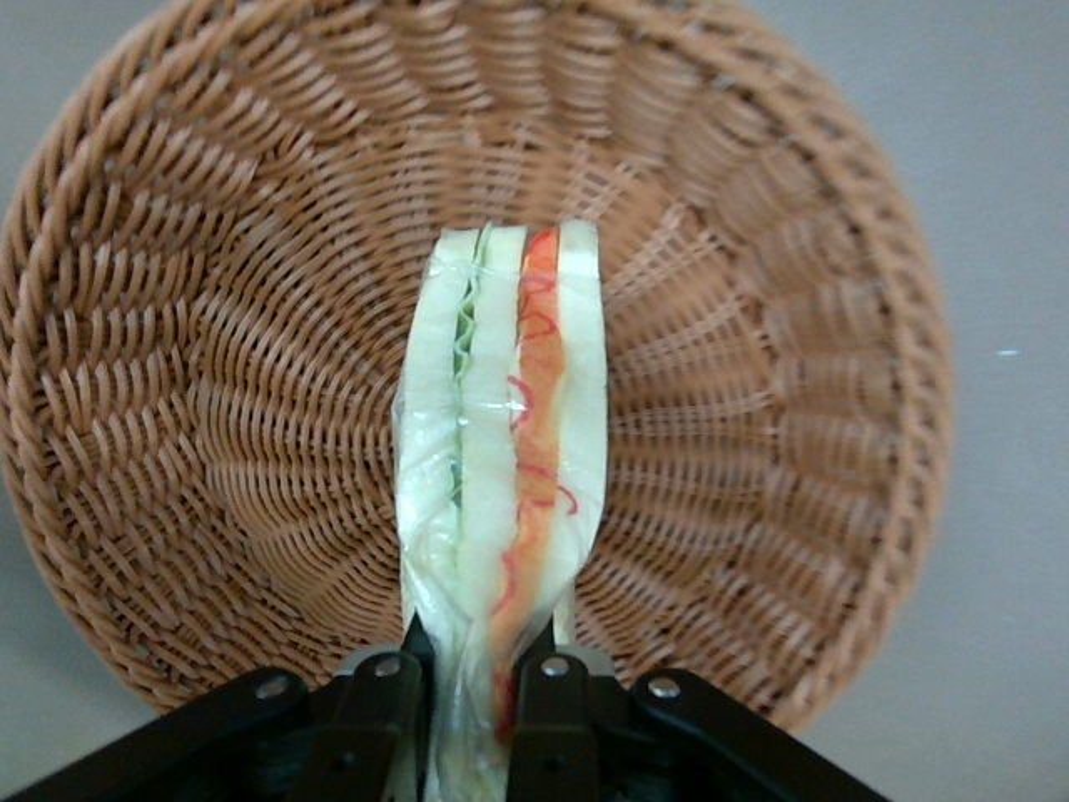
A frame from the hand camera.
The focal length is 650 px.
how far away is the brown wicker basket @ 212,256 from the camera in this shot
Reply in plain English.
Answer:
About 22.7 cm.
